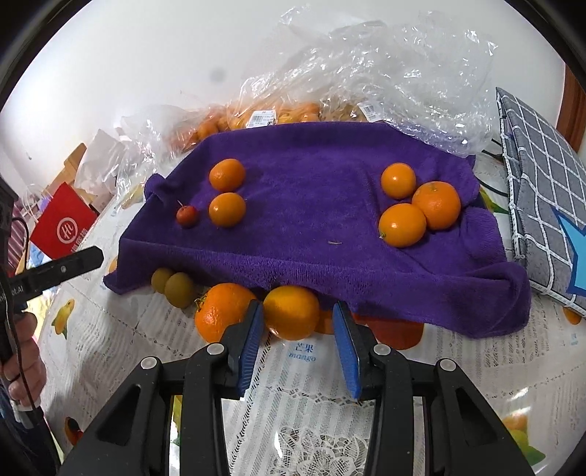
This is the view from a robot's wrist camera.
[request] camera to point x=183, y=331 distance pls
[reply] 15.3 centimeters
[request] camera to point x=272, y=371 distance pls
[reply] 12.7 centimeters
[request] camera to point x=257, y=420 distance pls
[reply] 10.7 centimeters
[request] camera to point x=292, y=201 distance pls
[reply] 21.0 centimeters
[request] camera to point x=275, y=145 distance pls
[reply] 27.2 centimeters
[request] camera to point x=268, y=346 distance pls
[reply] 13.8 centimeters
